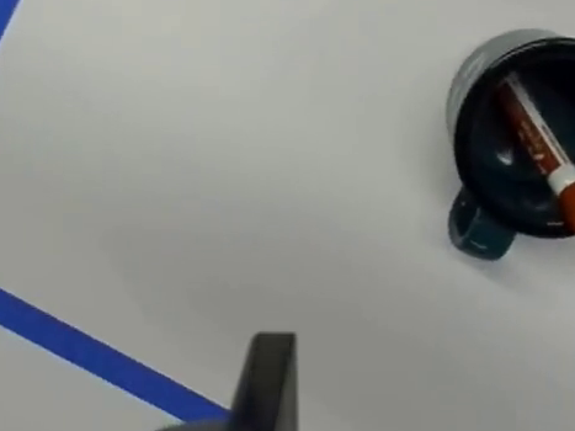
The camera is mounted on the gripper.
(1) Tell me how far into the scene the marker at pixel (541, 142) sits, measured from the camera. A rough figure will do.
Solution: 472 millimetres
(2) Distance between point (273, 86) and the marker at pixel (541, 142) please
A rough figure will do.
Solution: 164 millimetres
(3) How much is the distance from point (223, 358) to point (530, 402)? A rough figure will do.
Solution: 210 millimetres
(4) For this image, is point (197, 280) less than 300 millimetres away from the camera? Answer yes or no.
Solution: no
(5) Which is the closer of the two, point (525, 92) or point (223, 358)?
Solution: point (525, 92)
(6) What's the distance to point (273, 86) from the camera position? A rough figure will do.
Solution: 546 millimetres
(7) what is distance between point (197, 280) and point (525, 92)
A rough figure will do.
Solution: 238 millimetres
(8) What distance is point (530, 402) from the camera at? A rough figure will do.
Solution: 598 millimetres
